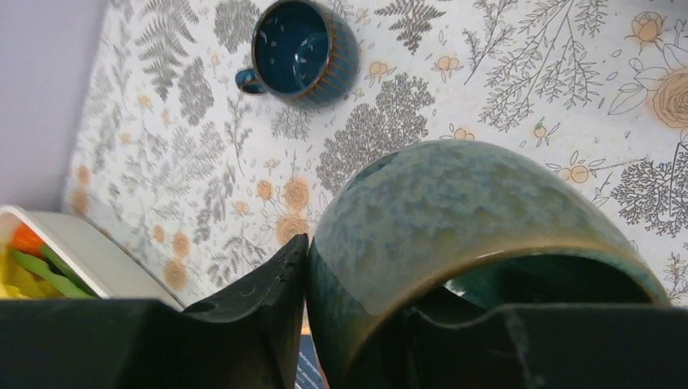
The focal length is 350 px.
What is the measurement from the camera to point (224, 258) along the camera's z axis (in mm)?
397

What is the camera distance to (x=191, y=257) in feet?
1.367

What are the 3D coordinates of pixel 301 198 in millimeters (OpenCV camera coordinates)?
(-44, 1, 351)

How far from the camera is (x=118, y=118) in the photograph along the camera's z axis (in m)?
0.451

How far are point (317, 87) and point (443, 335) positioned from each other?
25.2cm

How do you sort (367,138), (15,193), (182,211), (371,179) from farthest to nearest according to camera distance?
(15,193) > (182,211) > (367,138) > (371,179)

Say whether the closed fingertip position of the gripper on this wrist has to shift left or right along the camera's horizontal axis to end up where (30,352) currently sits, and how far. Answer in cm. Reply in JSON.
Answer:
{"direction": "left", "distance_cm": 2.7}

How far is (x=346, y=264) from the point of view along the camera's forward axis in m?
0.095

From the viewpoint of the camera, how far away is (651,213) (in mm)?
241

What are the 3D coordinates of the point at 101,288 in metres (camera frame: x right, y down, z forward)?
(-0.255, 0.095, 0.360)

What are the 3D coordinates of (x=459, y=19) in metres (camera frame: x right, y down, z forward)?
(0.092, -0.145, 0.280)

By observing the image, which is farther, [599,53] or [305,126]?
[305,126]

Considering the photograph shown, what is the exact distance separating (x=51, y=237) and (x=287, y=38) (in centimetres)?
34.9

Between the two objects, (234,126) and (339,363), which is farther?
(234,126)

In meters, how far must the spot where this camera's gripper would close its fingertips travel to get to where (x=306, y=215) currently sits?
0.204

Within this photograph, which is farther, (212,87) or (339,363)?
(212,87)

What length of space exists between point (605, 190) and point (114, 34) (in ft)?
1.836

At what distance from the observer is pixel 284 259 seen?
0.109 metres

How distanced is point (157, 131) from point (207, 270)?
7.08 inches

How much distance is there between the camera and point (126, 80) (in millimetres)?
439

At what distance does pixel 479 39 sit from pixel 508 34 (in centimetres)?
2.1

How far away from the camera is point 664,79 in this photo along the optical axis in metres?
0.233

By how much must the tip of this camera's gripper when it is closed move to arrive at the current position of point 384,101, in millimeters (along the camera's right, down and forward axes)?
(37, -105, 161)

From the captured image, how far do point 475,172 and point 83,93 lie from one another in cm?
56.9

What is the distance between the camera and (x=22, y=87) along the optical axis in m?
0.426

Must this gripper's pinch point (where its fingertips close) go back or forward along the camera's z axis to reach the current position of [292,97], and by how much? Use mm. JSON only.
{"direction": "forward", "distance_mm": 125}

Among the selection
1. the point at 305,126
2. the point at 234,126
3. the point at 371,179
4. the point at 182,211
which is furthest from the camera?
the point at 182,211
